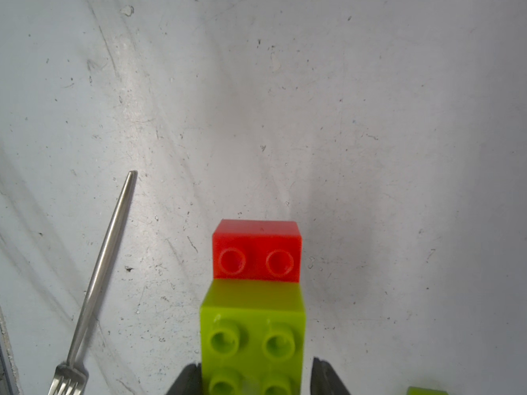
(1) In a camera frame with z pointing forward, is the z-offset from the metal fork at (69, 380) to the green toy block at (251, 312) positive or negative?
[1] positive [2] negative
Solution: 2
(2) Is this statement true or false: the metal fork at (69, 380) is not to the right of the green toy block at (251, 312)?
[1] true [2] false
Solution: 1
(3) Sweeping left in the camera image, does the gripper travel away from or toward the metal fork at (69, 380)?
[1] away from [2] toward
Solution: 2
